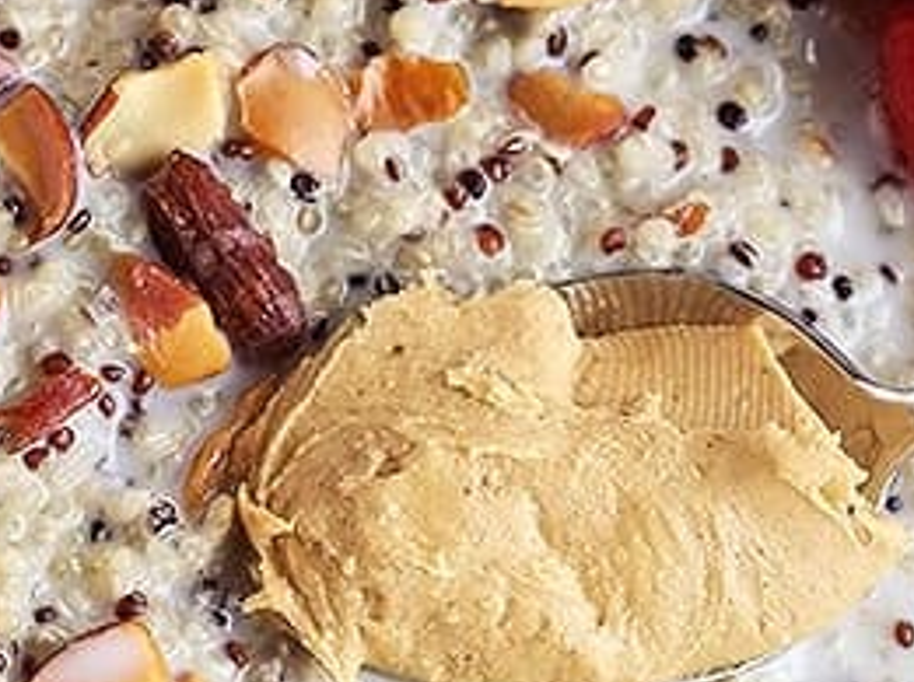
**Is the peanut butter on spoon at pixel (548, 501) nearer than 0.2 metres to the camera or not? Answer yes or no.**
No

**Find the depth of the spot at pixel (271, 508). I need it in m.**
0.409

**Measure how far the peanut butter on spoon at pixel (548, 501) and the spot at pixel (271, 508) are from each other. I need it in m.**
0.021

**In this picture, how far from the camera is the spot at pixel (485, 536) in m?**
0.406

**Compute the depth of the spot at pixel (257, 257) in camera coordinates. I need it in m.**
0.412

